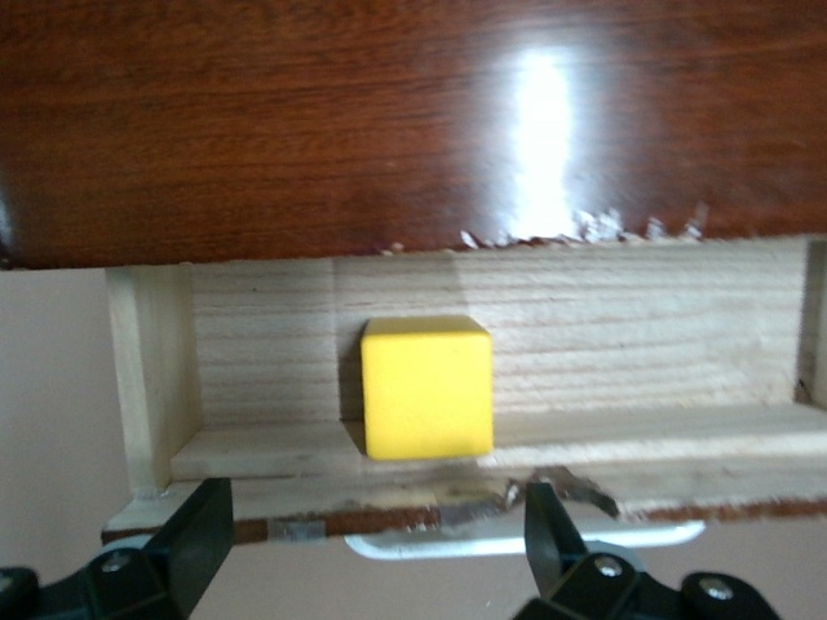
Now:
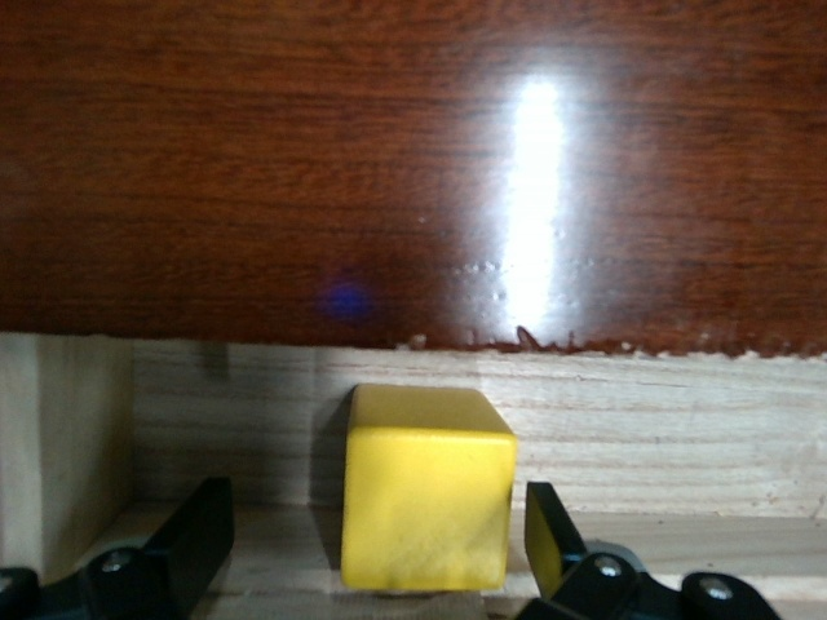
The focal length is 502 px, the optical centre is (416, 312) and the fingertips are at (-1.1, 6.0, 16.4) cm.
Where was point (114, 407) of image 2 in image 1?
[184, 347]
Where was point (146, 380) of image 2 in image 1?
[205, 329]
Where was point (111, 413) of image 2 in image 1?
[183, 352]
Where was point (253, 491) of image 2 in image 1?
[296, 412]
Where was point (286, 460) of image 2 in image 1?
[319, 385]
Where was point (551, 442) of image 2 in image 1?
[532, 354]
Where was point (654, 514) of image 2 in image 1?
[626, 409]
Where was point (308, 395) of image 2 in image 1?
[331, 331]
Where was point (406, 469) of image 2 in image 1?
[407, 364]
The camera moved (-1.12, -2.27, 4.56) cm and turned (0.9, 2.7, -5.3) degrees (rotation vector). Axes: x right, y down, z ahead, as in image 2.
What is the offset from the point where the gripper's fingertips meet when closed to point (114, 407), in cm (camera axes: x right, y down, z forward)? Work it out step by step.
Match in image 1: (184, 347)
Lens distortion: small
With the camera's turn undone = (184, 347) rotated by (-0.9, -2.7, 5.3) degrees = (152, 333)
Parallax in y = 333 - 407 = -74 px
Pixels from centre = 333 - 312 = 21 px
Depth = (focal length × move down - pixels from centre × move ahead) / parallax = (502 × (-2.27) - 21 × 4.56) / (-74) = (-1139.54 - 95.76) / (-74) = -1235.3 / (-74) = 16.7 cm
Right of the camera = (x - centre x) × depth / focal length = (114 - 416) × 16.7 / 502 = -10.0 cm
Down from the camera = (y - centre y) × depth / focal length = (407 - 312) × 16.7 / 502 = 3.2 cm
From the fingertips = (right, down, depth) - fingertips = (-10.0, 3.2, 16.7) - (-1.1, 6.0, 16.4) = (-8.9, -2.8, 0.3) cm
Between the fingers? no
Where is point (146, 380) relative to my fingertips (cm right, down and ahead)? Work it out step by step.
Match in image 1: (205, 329)
Lens distortion: small
With the camera's turn undone = (205, 329) rotated by (-0.9, -2.7, 5.3) degrees = (175, 316)
Parallax in y = 316 - 380 = -64 px
Pixels from centre = 316 - 312 = 4 px
Depth = (focal length × move down - pixels from centre × move ahead) / parallax = (502 × (-2.27) - 4 × 4.56) / (-64) = (-1139.54 - 18.24) / (-64) = -1157.78 / (-64) = 18.1 cm
Right of the camera = (x - centre x) × depth / focal length = (146 - 416) × 18.1 / 502 = -9.7 cm
Down from the camera = (y - centre y) × depth / focal length = (380 - 312) × 18.1 / 502 = 2.5 cm
From the fingertips = (right, down, depth) - fingertips = (-9.7, 2.5, 18.1) - (-1.1, 6.0, 16.4) = (-8.6, -3.5, 1.7) cm
Between the fingers? no
